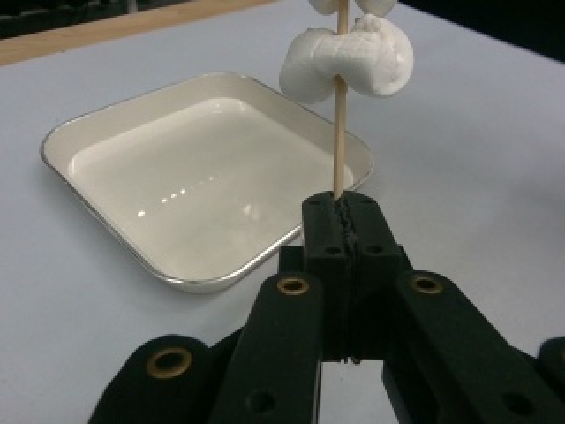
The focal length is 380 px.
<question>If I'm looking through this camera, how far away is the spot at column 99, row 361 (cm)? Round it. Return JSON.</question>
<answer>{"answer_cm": 16}</answer>
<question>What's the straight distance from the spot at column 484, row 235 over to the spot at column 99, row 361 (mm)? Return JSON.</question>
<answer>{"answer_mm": 208}</answer>
